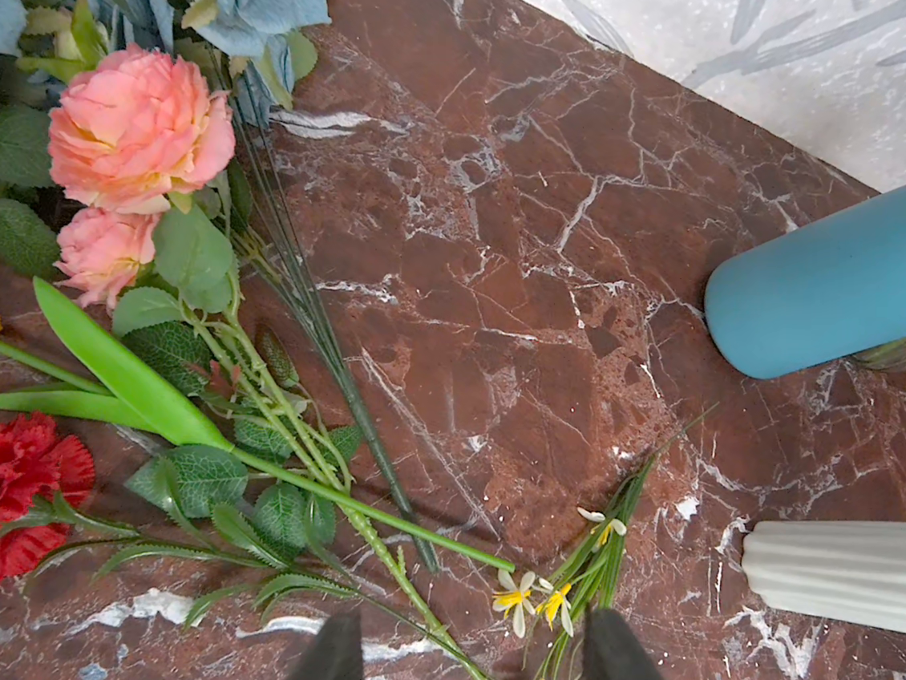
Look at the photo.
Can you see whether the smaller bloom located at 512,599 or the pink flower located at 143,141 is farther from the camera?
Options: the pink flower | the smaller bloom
the smaller bloom
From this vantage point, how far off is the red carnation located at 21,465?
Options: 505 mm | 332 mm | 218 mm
218 mm
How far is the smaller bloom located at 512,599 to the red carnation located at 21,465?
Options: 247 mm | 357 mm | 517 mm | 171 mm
247 mm
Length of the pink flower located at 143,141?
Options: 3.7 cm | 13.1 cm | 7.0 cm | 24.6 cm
7.0 cm
